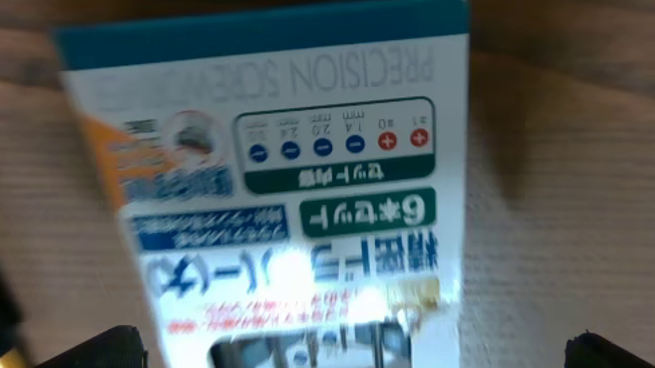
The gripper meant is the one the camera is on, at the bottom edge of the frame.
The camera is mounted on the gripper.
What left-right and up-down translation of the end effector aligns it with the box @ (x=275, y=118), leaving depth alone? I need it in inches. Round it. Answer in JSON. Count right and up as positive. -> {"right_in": -1, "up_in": 2}
